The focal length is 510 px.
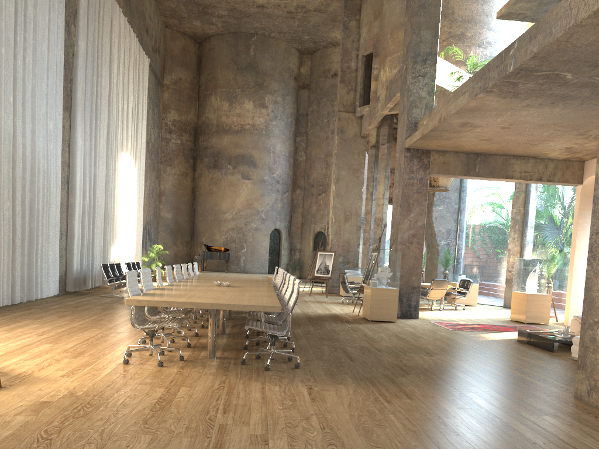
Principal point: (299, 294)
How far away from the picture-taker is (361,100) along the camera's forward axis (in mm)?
18354

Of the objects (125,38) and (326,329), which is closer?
(326,329)

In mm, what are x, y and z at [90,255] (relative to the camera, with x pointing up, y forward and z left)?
(1066, 14120, 5744)

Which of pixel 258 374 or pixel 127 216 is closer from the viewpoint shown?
pixel 258 374

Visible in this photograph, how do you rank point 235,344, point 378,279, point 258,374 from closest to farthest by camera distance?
1. point 258,374
2. point 235,344
3. point 378,279

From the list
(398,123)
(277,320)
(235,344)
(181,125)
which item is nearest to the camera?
(277,320)

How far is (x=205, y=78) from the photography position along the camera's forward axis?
25024 mm

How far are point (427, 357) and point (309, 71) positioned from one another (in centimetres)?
2277

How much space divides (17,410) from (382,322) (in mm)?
7991

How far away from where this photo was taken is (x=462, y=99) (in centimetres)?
828

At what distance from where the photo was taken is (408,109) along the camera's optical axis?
1149 centimetres

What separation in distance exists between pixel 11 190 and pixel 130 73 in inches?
373

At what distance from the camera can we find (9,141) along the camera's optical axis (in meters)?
9.45

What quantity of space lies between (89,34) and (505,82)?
11011mm

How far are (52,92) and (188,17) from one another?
1396 cm

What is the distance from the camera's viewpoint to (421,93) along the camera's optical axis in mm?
11487

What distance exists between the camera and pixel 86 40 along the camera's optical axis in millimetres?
13277

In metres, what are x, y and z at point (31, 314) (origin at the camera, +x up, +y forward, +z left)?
(-0.36, 9.18, 4.79)

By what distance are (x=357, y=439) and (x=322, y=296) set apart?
44.3 ft

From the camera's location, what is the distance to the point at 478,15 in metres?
14.1

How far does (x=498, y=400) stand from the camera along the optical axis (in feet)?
16.4

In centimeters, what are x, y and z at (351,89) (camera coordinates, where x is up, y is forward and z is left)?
(727, 1829, -184)

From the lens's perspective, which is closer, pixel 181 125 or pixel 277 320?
pixel 277 320
